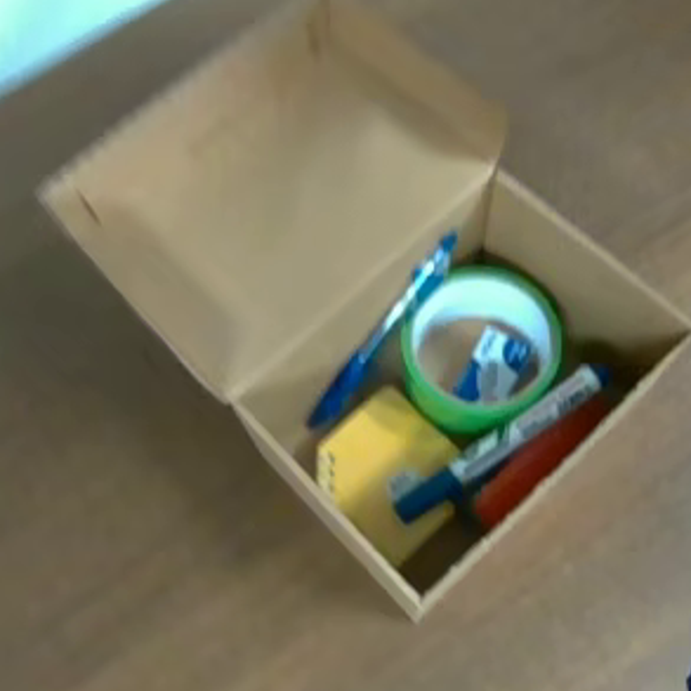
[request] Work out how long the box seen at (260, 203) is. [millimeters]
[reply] 294 mm, roughly.
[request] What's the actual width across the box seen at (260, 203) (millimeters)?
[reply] Maybe 189 mm.
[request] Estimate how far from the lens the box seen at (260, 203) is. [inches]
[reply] Close to 16.4 in.
